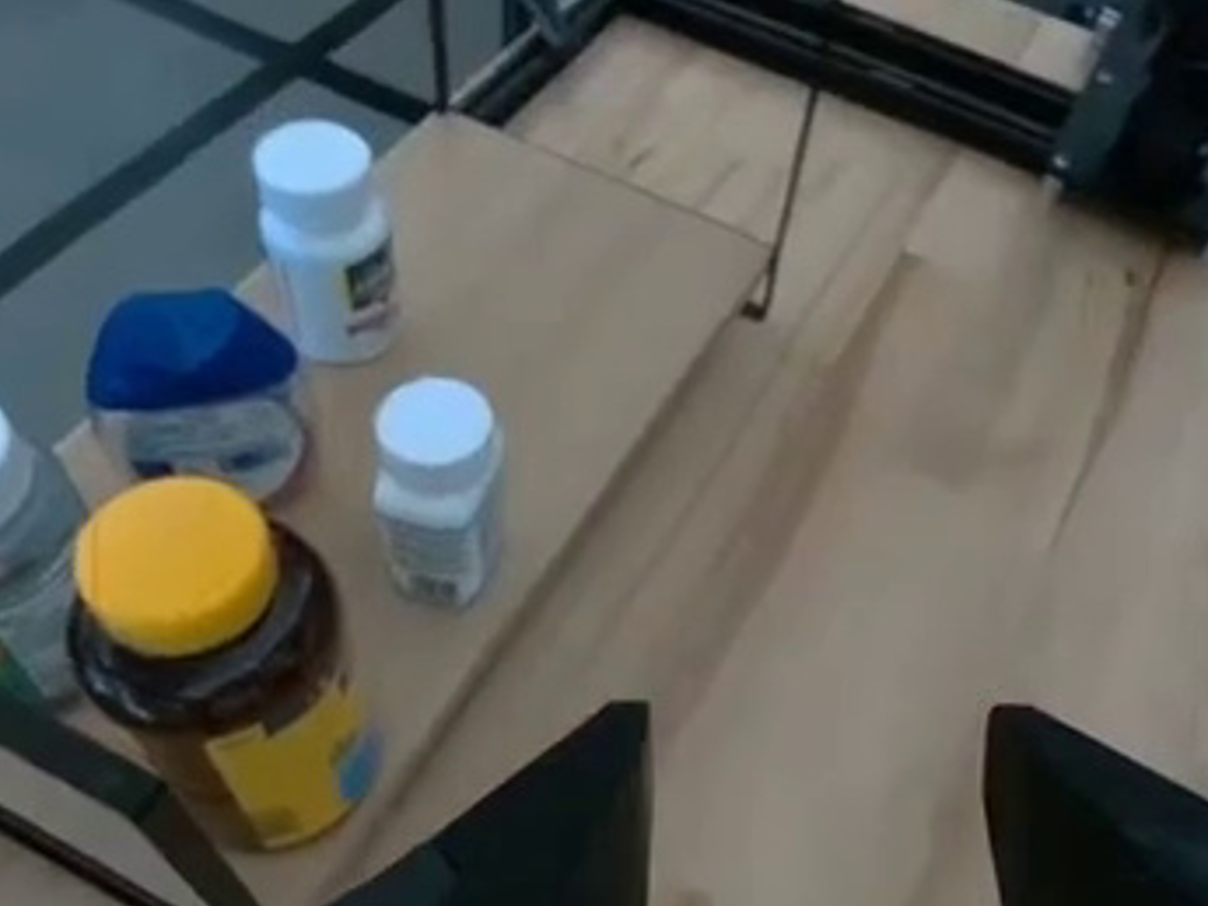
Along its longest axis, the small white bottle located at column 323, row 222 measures 3.9 inches.
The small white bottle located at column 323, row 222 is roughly 2.0 inches across.
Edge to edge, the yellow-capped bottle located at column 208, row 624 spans 2.6 inches.
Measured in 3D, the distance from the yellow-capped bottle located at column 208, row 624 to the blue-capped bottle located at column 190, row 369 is 5.4 inches.
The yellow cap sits 11.2 inches from the camera.
